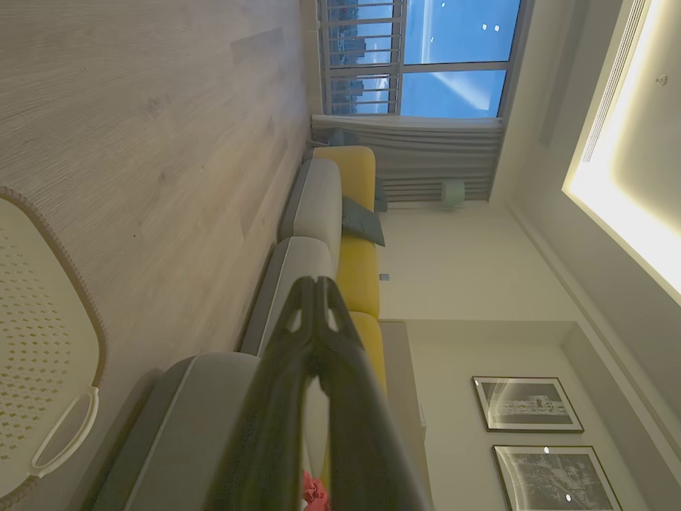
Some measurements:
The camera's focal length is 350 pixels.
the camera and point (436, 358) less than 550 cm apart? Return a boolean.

true

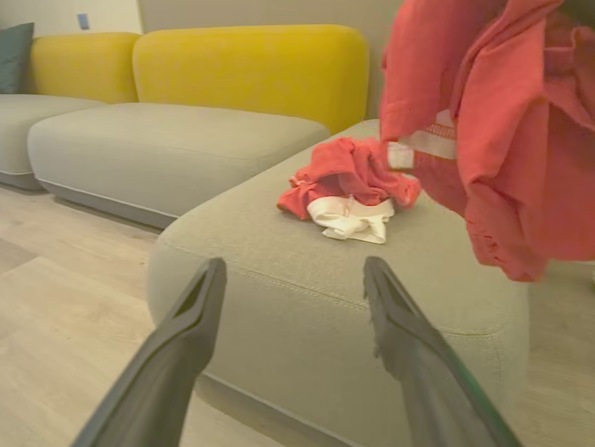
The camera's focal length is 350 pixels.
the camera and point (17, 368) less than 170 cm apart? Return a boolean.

true

